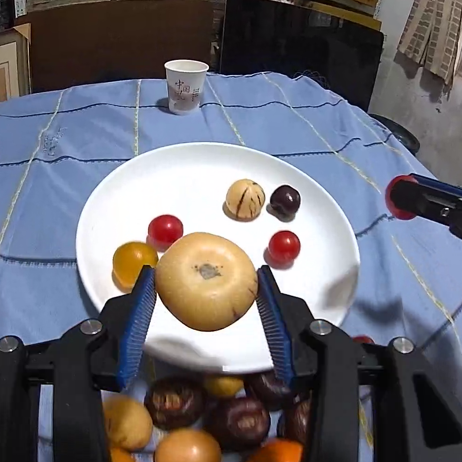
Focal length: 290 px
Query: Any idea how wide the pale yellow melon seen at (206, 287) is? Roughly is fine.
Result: 4 cm
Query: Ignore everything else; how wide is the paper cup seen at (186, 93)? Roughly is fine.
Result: 6 cm
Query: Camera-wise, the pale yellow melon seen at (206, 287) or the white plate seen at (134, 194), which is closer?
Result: the pale yellow melon
